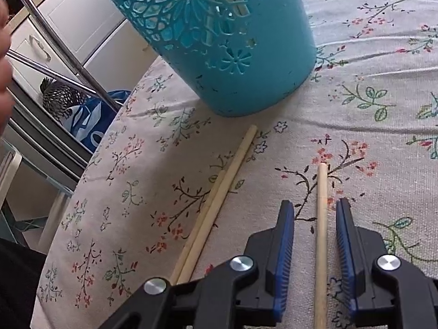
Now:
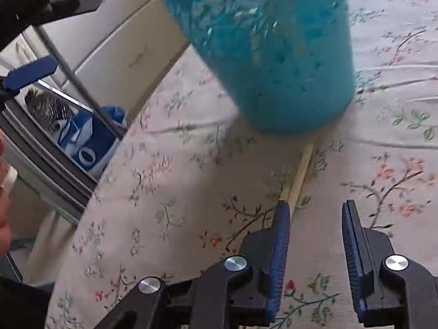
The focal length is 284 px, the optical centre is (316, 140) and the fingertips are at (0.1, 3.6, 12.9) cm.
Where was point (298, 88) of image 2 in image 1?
[237, 68]
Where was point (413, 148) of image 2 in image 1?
[359, 130]
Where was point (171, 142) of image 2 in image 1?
[146, 125]
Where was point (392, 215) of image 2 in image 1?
[317, 208]
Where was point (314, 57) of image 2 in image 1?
[249, 35]
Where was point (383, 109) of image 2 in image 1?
[337, 86]
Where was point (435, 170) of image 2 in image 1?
[378, 157]
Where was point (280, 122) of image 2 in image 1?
[229, 103]
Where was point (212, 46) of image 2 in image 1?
[151, 31]
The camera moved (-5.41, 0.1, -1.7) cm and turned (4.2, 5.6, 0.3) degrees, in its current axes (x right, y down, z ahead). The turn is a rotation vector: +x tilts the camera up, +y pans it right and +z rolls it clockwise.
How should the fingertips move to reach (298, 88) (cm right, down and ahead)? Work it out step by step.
In image 1: (237, 68)
Lens distortion: small
Without the rotation = (237, 68) rotated by (-4.2, -5.6, -0.3) degrees = (207, 88)
Shift in x = 207 − 298 = -91 px
Pixels from centre = 207 − 316 = -109 px
Depth = (focal length × move right − pixels from centre × move ahead) ÷ shift = (284 × (-5.41) − (-109) × (-1.7)) ÷ (-91) = (-1536.44 − 185.3) ÷ (-91) = -1721.74 ÷ (-91) = 18.9 cm
Right of the camera = (x − centre x) × depth ÷ focal length = (298 − 316) × 18.9 ÷ 284 = -1.2 cm
Down from the camera = (y − centre y) × depth ÷ focal length = (88 − 140) × 18.9 ÷ 284 = -3.5 cm
From the fingertips = (right, down, depth) − fingertips = (-1.2, -3.5, 18.9) − (0.1, 3.6, 12.9) = (-1.3, -7.1, 6.0) cm
Would the fingertips close on that exact spot? no
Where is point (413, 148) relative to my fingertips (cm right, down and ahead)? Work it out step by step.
In image 1: (359, 130)
Lens distortion: small
Without the rotation = (359, 130) rotated by (-4.2, -5.6, -0.3) degrees = (331, 151)
Shift in x = 331 − 413 = -82 px
Pixels from centre = 331 − 316 = 15 px
Depth = (focal length × move right − pixels from centre × move ahead) ÷ shift = (284 × (-5.41) − 15 × (-1.7)) ÷ (-82) = (-1536.44 − (-25.5)) ÷ (-82) = -1510.94 ÷ (-82) = 18.4 cm
Right of the camera ≈ 6.5 cm
Down from the camera ≈ 0.5 cm
From the fingertips = (right, down, depth) − fingertips = (6.5, 0.5, 18.4) − (0.1, 3.6, 12.9) = (6.4, -3.1, 5.5) cm
Would the fingertips close on that exact spot? no
